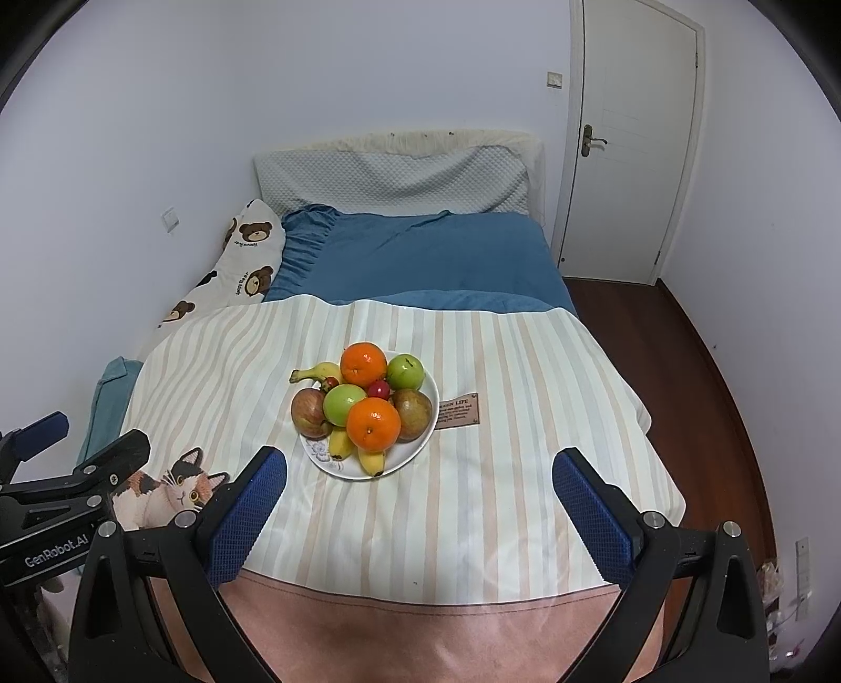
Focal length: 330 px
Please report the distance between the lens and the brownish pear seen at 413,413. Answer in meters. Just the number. 0.384
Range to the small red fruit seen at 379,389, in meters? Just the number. 0.396
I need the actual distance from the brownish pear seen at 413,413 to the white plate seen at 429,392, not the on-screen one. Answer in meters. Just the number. 0.060
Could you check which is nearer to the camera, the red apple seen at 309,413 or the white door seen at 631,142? red apple
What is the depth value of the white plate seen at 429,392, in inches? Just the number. 17.2
